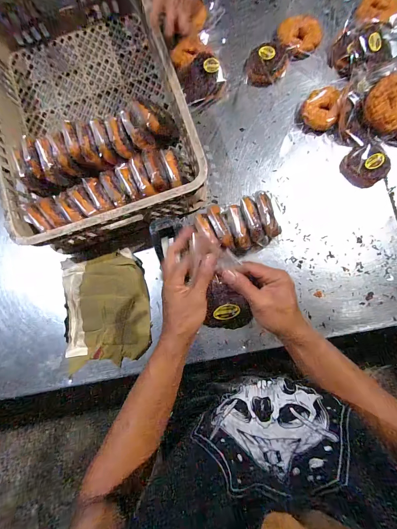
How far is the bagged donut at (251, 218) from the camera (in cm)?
59.6
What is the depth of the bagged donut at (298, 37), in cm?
67.1
